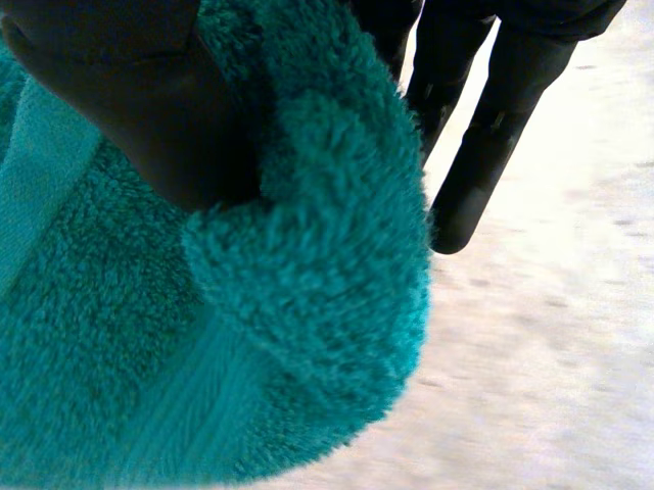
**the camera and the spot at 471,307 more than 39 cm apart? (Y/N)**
Y

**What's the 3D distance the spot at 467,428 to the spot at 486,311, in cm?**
Measured point to point, the spot at 467,428 and the spot at 486,311 are 14.6 cm apart.

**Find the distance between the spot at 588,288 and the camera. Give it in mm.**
The spot at 588,288 lies at roughly 554 mm from the camera.

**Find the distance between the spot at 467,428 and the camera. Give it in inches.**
The spot at 467,428 sits 18.4 in from the camera.

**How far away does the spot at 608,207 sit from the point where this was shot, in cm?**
Measured from the camera, the spot at 608,207 is 61.1 cm away.

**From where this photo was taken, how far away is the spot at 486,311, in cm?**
From the viewpoint of this photo, the spot at 486,311 is 52.5 cm away.

